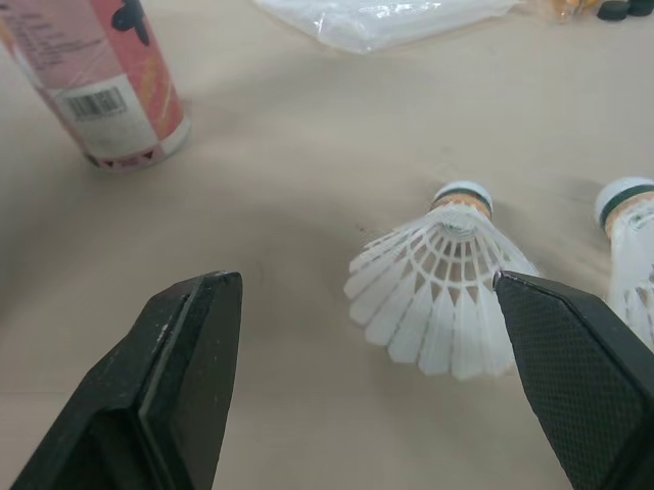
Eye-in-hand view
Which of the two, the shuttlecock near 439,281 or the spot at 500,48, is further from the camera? I'd go with the spot at 500,48.
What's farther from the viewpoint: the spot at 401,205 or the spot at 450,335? The spot at 401,205 is the more distant one.
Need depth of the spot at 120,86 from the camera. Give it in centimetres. It's about 20.6 centimetres away.
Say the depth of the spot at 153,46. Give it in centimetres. 21.5 centimetres, roughly.
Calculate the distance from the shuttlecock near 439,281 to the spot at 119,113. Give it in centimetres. Just about 18.8 centimetres.
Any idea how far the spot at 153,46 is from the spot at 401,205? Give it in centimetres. Best guess: 16.0 centimetres.
